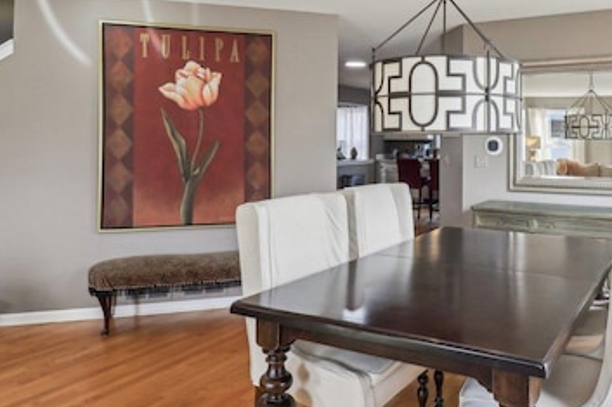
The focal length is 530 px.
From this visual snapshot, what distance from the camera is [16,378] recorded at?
3410 millimetres

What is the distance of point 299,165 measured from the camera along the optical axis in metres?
4.45

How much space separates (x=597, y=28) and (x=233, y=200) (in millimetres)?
3199

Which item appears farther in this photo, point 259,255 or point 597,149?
point 597,149

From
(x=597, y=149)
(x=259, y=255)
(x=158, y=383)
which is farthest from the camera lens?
(x=597, y=149)

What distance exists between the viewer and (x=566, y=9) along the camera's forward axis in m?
3.76

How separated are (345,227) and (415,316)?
42.6 inches

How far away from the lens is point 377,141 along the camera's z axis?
34.6 feet

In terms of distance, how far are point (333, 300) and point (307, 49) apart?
2958 millimetres

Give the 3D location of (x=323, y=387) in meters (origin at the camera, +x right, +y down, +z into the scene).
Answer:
(0.08, 0.66, 2.00)

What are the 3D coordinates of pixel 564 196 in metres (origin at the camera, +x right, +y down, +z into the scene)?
(2.09, -0.05, 4.03)

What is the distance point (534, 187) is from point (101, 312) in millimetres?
3536

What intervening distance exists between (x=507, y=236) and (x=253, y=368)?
1529mm

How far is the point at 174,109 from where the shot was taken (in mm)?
4328

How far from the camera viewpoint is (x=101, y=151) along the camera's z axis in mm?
4283

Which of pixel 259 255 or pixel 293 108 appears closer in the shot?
pixel 259 255

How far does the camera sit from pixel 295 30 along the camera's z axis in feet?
14.2

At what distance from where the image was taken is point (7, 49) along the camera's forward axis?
13.6 feet

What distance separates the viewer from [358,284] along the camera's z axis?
2044mm

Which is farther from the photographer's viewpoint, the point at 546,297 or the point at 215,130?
the point at 215,130

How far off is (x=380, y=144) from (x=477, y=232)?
25.6 feet

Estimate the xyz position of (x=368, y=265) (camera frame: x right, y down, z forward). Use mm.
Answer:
(281, 267, 2324)

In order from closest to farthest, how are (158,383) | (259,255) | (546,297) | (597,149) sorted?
1. (546,297)
2. (259,255)
3. (158,383)
4. (597,149)
